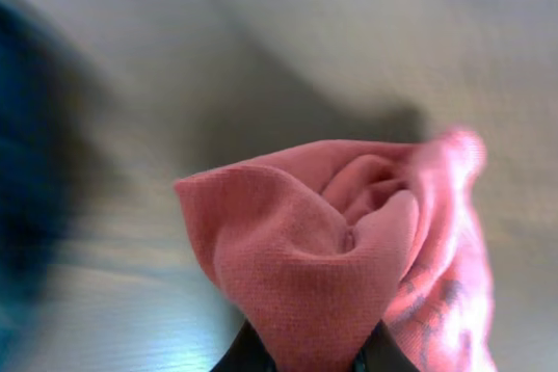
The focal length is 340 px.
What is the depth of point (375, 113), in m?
0.268
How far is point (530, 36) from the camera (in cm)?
31.5
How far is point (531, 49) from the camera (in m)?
0.313
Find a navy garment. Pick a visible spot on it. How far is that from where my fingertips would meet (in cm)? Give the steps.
Where the fingertips would meet: pixel (311, 305), depth ≈ 9.5 cm
Navy garment: pixel (23, 207), depth ≈ 20.6 cm
Forward = object depth - fingertip depth = 20.6 - 9.5 = 11.1 cm
Right of the fingertips ≈ -17.9 cm
Down from the fingertips ≈ -2.0 cm
Distance = √(forward² + right² + down²) = √(11.1² + (-17.9)² + (-2.0)²) = 21.2 cm
